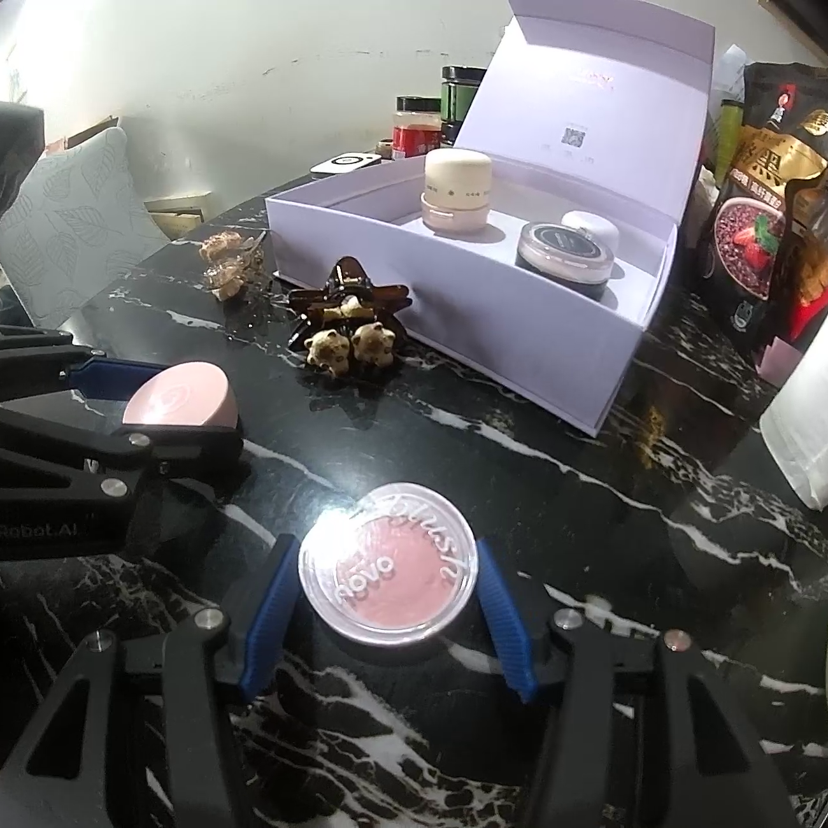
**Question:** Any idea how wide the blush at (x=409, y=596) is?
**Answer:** 2.7 centimetres

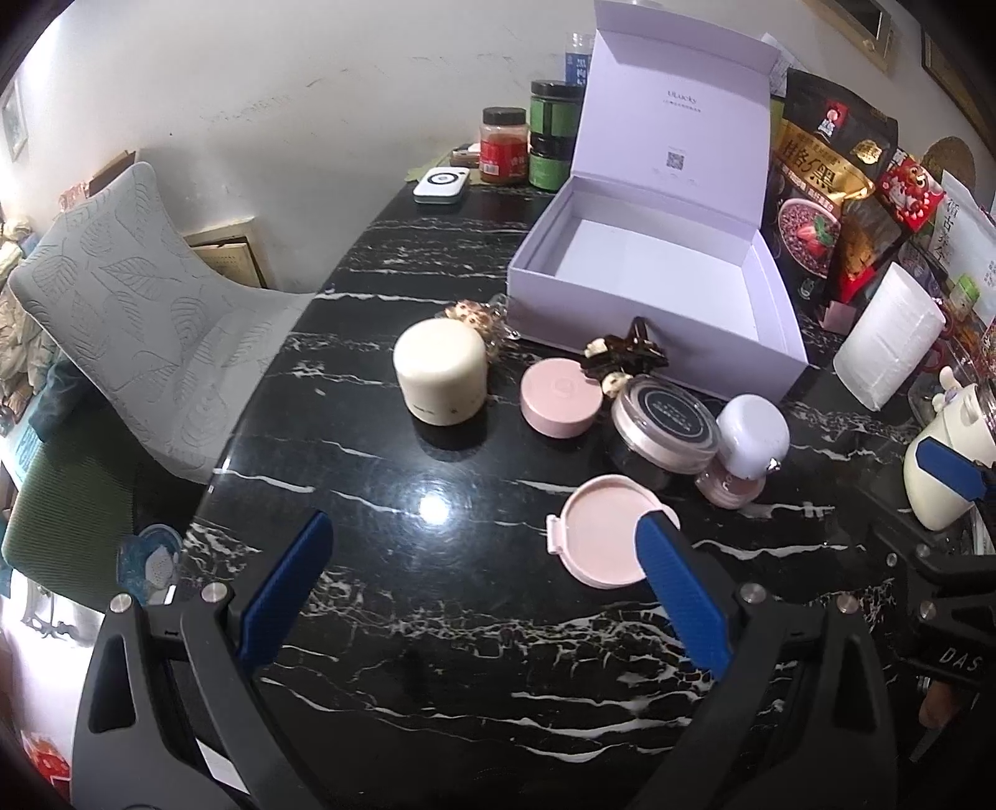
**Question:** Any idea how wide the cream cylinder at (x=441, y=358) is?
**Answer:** 5.1 centimetres

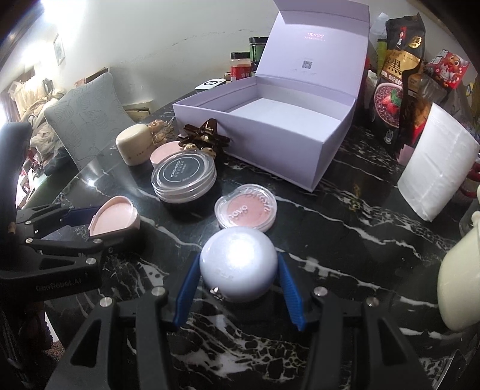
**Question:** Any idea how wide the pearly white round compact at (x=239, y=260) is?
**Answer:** 4.6 centimetres

